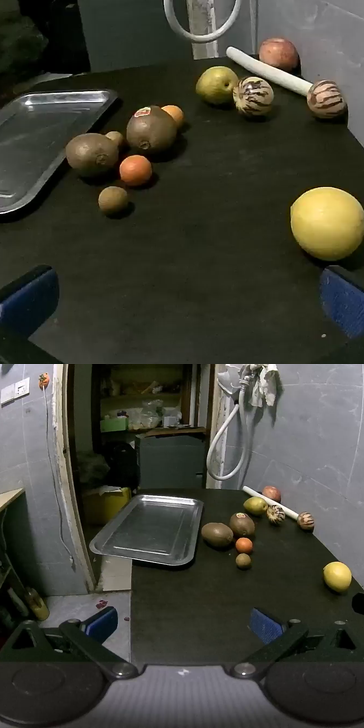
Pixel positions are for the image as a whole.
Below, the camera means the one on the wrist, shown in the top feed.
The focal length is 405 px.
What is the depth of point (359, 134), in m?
0.453
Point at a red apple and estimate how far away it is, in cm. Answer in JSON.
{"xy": [279, 53], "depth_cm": 61.9}
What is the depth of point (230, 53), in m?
0.699
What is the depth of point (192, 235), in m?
0.350
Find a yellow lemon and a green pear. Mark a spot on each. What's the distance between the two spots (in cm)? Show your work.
Yellow lemon: pixel (327, 224), depth ≈ 27.8 cm
Green pear: pixel (216, 85), depth ≈ 52.6 cm
Gap in the image plane ≈ 16.5 cm
Depth gap = 52.6 - 27.8 = 24.8 cm
Distance = sqrt(gap in the image plane^2 + depth gap^2) = sqrt(16.5^2 + 24.8^2) = 29.8 cm
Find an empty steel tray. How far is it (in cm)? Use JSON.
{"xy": [12, 151], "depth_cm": 52.0}
